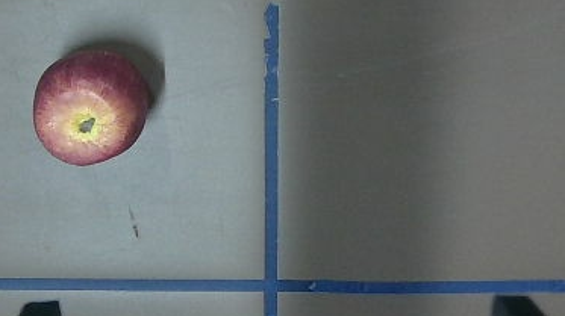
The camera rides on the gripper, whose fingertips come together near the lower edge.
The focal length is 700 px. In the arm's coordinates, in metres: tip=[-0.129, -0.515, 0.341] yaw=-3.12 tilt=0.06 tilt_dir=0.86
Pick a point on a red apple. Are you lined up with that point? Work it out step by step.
Red apple: pixel (90, 108)
Spot straight below the gripper: (256, 67)
Gap right in the image: about -0.106 m
Gap up in the image: about -0.014 m
Image right, in the arm's axes = (cos(yaw), sin(yaw)) = (cos(-3.12), sin(-3.12)) = (-1.000, -0.022)
Image up, in the arm's axes = (-sin(yaw), cos(yaw)) = (0.022, -1.000)
Move = gap right * image right + gap up * image up = -0.106 * (-1.000, -0.022) + (-0.014) * (0.022, -1.000) = (0.106, 0.016) m
Goal = tip + move = (-0.129, -0.515) + (0.106, 0.016) = (-0.023, -0.499) m
Length of the move = sqrt(0.106^2 + 0.016^2) = 0.107 m
Lined up (within 0.02 m)? 0.107 >= 0.02, so no
